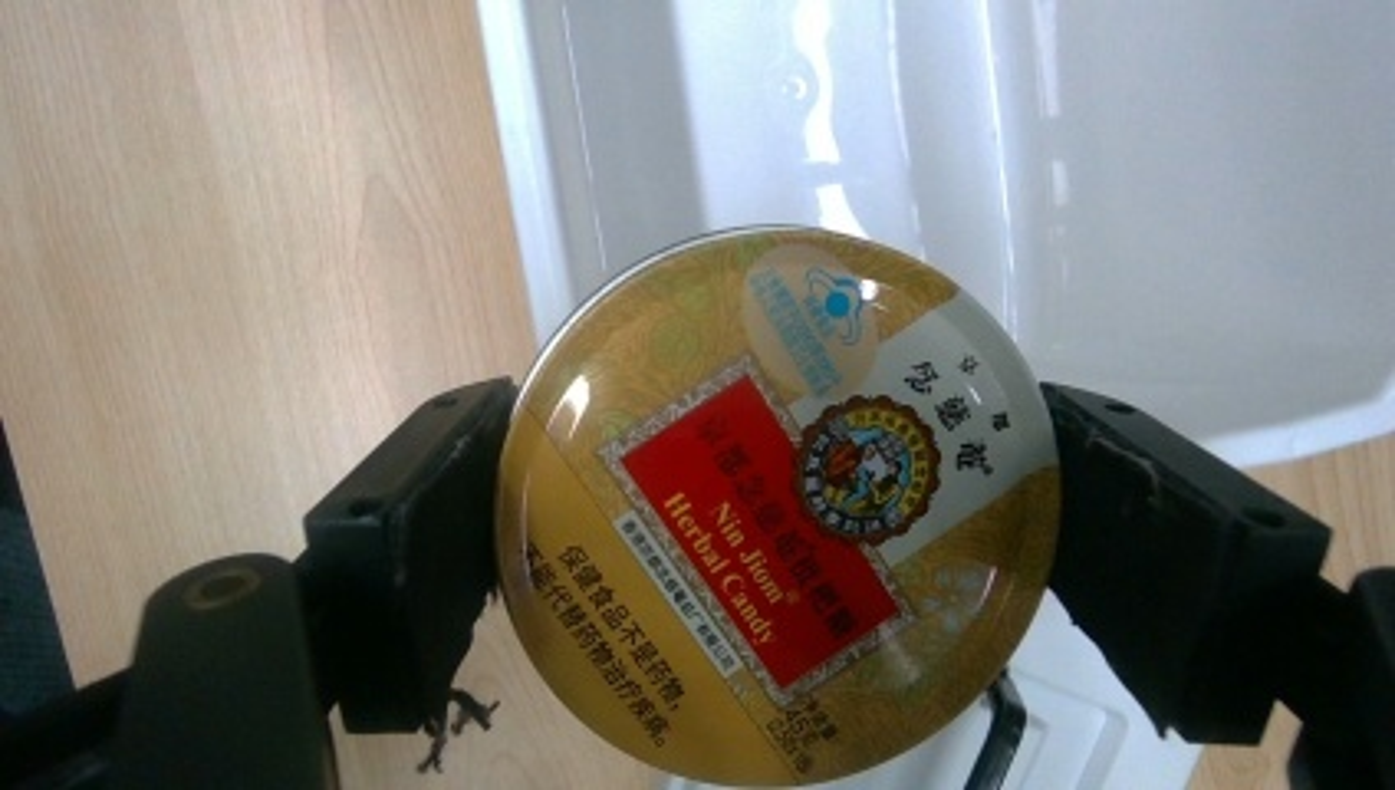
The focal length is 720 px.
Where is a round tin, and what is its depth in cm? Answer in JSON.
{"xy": [781, 482], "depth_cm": 8.1}
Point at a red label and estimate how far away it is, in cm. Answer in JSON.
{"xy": [791, 580], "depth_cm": 8.3}
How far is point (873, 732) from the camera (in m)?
0.09
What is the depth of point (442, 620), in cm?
7.4
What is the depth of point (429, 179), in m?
0.24
